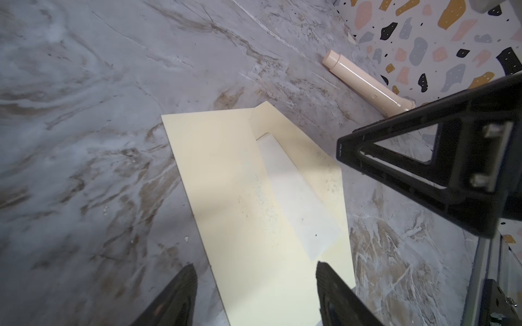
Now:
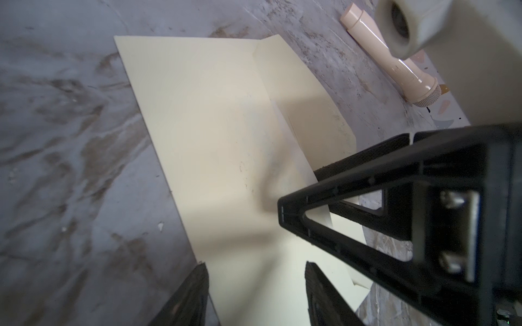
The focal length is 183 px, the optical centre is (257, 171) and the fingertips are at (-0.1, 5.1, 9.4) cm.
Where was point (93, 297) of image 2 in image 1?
[149, 283]
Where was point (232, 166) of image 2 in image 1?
[233, 199]
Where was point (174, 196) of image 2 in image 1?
[195, 218]
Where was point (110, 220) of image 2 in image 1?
[156, 235]
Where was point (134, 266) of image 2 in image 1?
[171, 264]
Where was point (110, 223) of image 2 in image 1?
[157, 237]
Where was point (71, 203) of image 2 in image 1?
[135, 225]
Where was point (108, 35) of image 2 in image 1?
[151, 115]
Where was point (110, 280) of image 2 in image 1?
[157, 273]
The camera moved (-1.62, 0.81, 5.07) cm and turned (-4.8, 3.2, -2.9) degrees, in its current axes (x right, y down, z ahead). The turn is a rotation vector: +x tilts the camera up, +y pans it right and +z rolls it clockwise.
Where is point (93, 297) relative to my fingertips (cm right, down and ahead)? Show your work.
Match in image 1: (149, 283)
Lens distortion: small
With the camera's turn undone = (149, 283) rotated by (4.8, -3.2, 2.9) degrees = (135, 261)
Shift in x = 135 - 93 = 42 px
Pixels from centre = 135 - 257 = -122 px
Depth = (focal length × move right - pixels from centre × move ahead) / shift = (183 × (-1.62) - (-122) × 5.07) / 42 = (-296.46 - (-618.54)) / 42 = 322.08 / 42 = 7.7 cm
Right of the camera ≈ -6.9 cm
Down from the camera ≈ 5.0 cm
Offset = (right, down, depth) - fingertips = (-6.9, 5.0, 7.7) - (-0.1, 5.1, 9.4) = (-6.8, -0.1, -1.7) cm
Would the fingertips close on that exact spot? no
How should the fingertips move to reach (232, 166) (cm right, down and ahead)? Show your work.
Match in image 1: (233, 199)
Lens distortion: small, but non-square pixels can throw off triangulation
Estimated depth ≈ 12.3 cm
Right of the camera = (x - centre x) × depth / focal length = (232 - 257) × 12.3 / 183 = -1.7 cm
Down from the camera = (y - centre y) × depth / focal length = (166 - 171) × 12.3 / 183 = -0.3 cm
Offset = (right, down, depth) - fingertips = (-1.7, -0.3, 12.3) - (-0.1, 5.1, 9.4) = (-1.6, -5.4, 2.9) cm
Would the fingertips close on that exact spot? no
